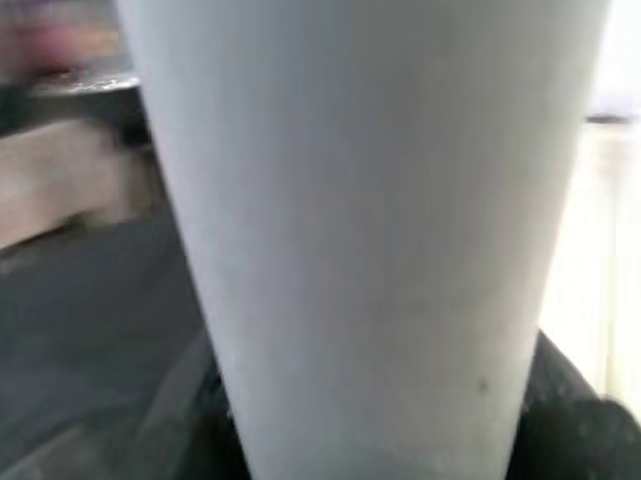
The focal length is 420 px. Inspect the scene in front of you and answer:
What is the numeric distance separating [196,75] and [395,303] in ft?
0.107

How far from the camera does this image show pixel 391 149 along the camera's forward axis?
41mm

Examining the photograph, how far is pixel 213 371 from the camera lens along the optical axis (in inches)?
2.55

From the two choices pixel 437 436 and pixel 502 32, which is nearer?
pixel 502 32

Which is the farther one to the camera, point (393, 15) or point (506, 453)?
point (506, 453)

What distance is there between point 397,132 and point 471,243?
0.64 inches

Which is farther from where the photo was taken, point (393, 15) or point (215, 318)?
point (215, 318)

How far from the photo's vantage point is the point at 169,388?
66 mm

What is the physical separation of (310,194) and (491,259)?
0.023 meters

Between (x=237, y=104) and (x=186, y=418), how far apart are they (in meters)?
0.047

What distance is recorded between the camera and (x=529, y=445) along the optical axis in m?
0.065

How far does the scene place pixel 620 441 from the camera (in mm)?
59

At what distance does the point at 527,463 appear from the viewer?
0.212 ft

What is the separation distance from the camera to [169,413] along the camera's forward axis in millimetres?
63

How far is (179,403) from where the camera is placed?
6.4cm

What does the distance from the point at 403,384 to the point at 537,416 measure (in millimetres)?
25

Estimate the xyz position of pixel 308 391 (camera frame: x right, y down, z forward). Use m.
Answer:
(-0.002, 0.020, 0.056)

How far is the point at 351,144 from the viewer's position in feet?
0.132

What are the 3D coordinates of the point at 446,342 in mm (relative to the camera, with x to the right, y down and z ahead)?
(16, 13, 54)

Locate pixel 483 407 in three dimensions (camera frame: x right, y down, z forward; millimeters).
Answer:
(23, 24, 60)

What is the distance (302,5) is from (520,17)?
0.019m
